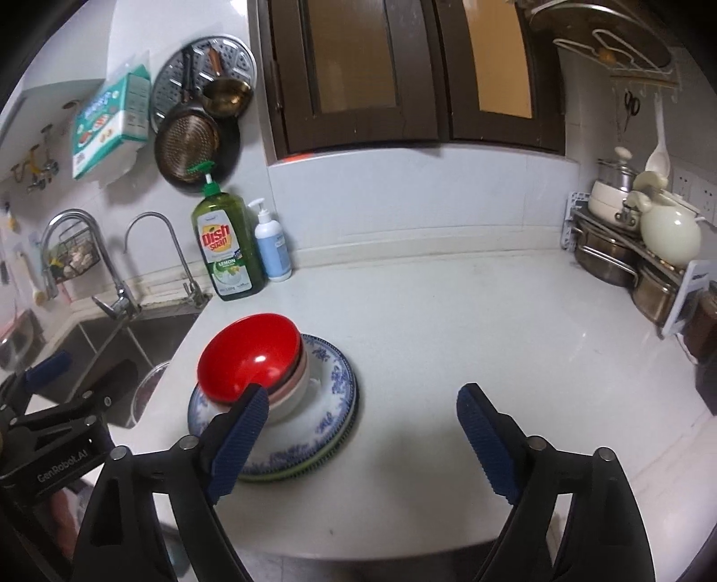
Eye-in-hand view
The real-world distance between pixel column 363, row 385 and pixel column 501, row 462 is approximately 26.3 cm.
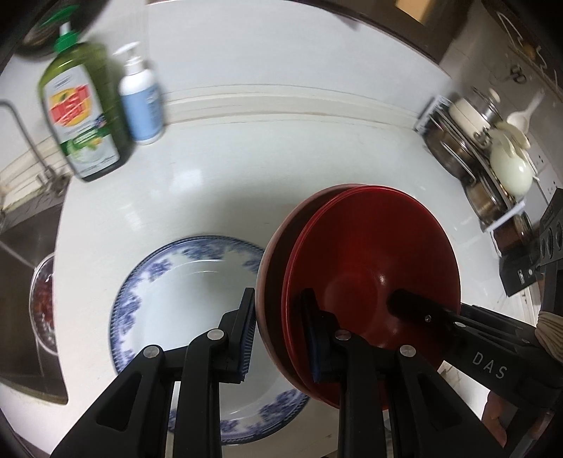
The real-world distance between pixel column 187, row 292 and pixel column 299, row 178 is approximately 21.8 cm.
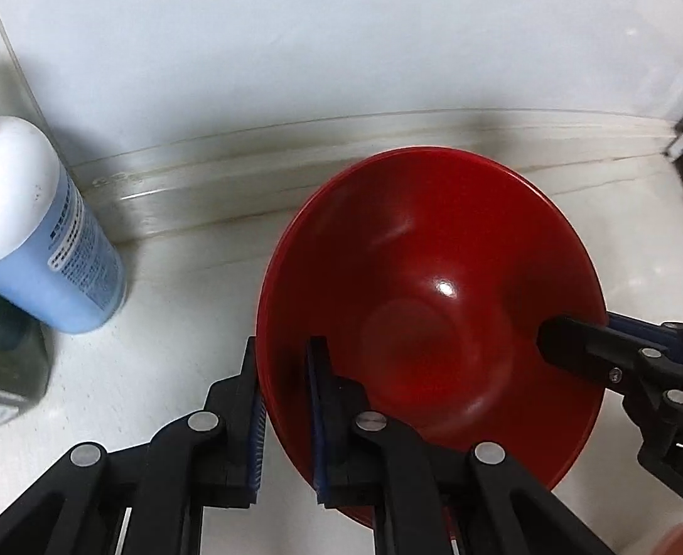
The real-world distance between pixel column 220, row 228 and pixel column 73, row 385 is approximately 12.6 cm.
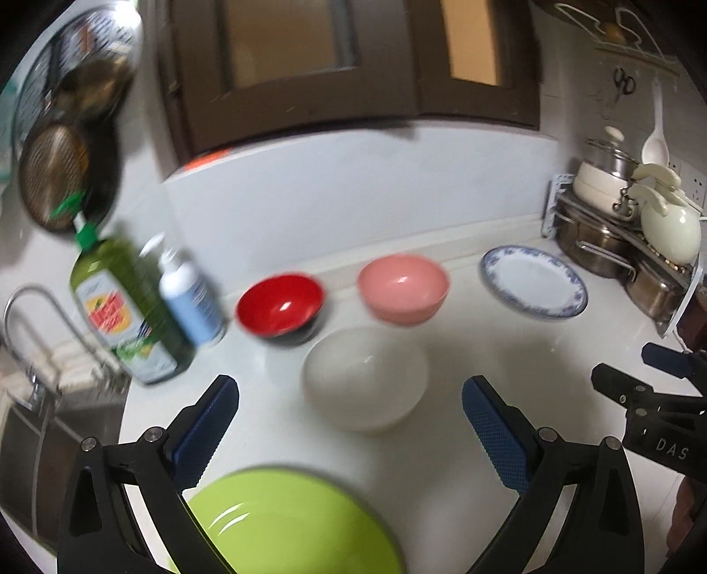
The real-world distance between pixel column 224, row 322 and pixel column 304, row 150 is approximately 28.4 cm.
